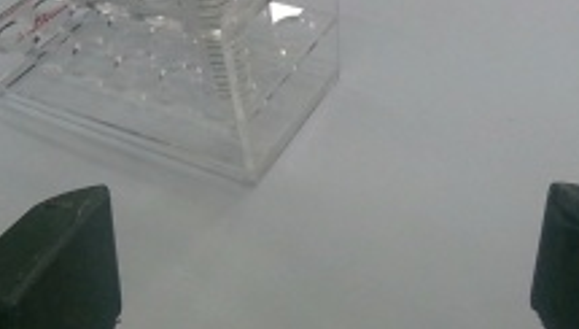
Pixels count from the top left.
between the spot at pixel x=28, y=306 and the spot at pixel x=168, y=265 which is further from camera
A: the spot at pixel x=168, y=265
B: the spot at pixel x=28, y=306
A
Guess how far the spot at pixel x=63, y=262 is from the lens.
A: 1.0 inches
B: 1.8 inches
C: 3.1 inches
C
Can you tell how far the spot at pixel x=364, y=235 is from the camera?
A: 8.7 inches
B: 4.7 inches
A
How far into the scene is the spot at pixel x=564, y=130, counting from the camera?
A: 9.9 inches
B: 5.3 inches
A
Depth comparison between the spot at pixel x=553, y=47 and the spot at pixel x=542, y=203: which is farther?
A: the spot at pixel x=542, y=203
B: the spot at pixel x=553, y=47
B
